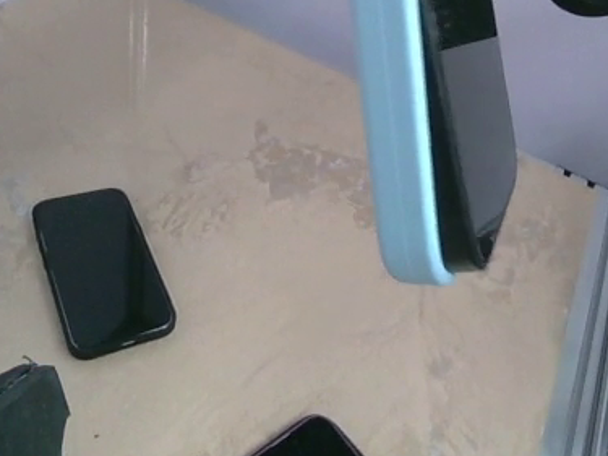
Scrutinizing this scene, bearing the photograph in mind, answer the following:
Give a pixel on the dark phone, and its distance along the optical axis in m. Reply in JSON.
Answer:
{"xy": [470, 124], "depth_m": 0.120}

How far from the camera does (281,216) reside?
1.900 feet

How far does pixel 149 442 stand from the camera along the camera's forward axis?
0.42 metres

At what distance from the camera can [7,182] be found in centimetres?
54.8

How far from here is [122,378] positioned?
446 millimetres

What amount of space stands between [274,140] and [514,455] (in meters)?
0.37

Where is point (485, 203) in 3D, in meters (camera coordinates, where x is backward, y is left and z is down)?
(-0.124, -0.036, -0.005)

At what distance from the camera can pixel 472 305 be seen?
54.6 centimetres

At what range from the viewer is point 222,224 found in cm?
56.0

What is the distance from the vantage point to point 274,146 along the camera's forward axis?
25.42 inches

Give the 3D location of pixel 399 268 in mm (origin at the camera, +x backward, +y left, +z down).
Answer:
(-122, -18, 8)

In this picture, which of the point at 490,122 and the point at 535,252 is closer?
the point at 490,122

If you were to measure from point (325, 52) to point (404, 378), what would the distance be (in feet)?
1.64

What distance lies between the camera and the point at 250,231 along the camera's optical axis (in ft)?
1.84

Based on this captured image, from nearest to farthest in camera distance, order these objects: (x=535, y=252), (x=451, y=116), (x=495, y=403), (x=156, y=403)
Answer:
(x=451, y=116), (x=156, y=403), (x=495, y=403), (x=535, y=252)

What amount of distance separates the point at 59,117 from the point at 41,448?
1.889 ft

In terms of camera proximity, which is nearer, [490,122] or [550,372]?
[490,122]

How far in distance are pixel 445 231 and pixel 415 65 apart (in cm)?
3.2
